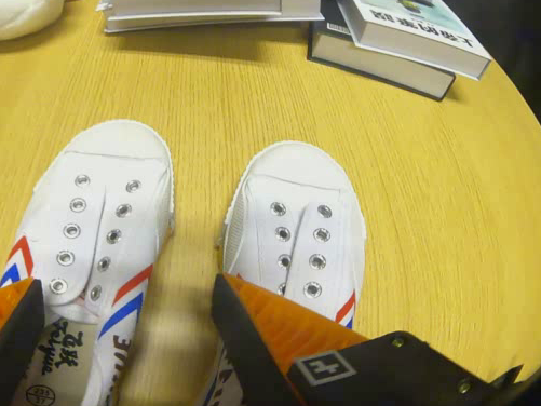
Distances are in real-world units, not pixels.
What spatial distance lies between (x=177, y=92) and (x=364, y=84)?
0.617 feet

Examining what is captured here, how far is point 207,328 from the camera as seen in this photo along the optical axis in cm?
20.9

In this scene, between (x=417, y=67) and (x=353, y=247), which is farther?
(x=417, y=67)

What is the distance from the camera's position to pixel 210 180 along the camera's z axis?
9.96 inches

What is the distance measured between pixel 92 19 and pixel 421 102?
38.5 cm

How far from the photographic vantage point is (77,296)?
0.139 metres

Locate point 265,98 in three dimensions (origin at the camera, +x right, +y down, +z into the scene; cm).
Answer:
(-0.1, -10.2, 29.9)

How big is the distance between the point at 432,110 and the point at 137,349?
0.356 metres

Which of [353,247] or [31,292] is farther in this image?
[353,247]

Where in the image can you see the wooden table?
[465, 177]

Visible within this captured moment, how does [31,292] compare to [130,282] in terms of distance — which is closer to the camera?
[31,292]

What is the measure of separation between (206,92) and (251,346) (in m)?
0.247

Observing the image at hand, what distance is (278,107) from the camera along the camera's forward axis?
29.7 centimetres

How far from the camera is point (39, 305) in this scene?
119 mm

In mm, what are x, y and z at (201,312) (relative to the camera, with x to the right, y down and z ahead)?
(-38, 79, 212)

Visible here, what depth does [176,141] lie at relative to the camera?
10.31 inches

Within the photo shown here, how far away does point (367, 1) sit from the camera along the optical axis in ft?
1.047

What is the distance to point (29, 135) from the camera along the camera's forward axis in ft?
0.774
